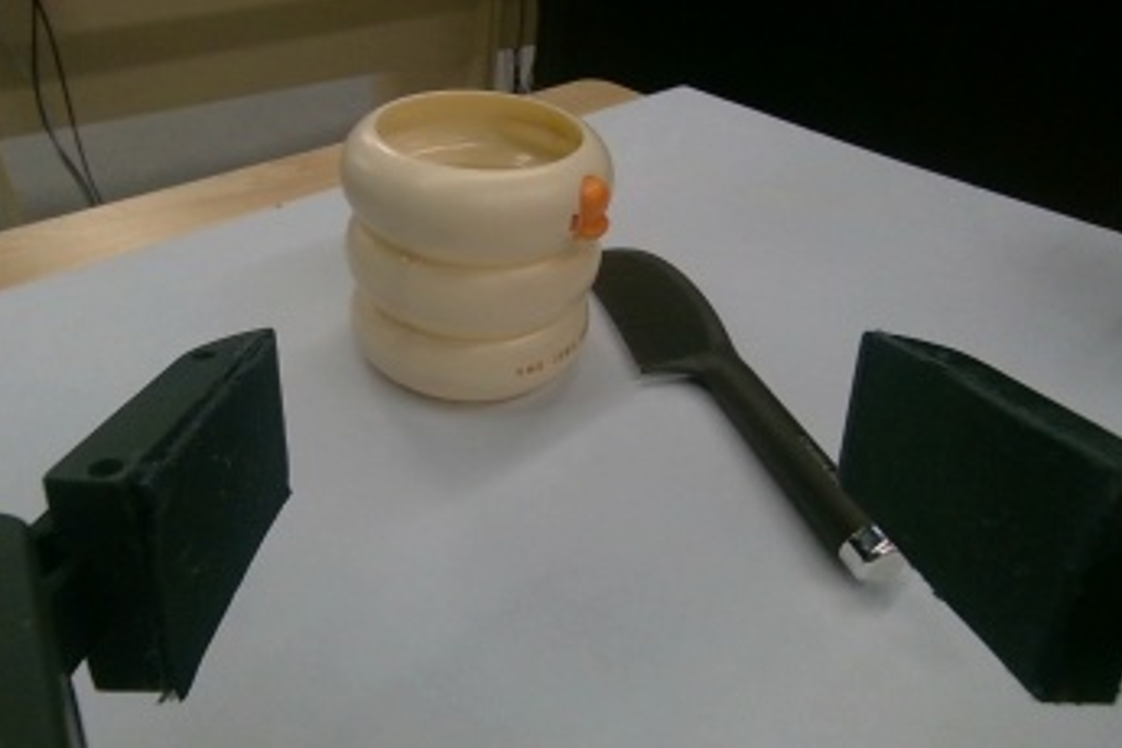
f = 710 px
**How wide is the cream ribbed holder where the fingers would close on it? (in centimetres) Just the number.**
9.6

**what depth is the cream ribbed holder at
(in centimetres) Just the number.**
23.2

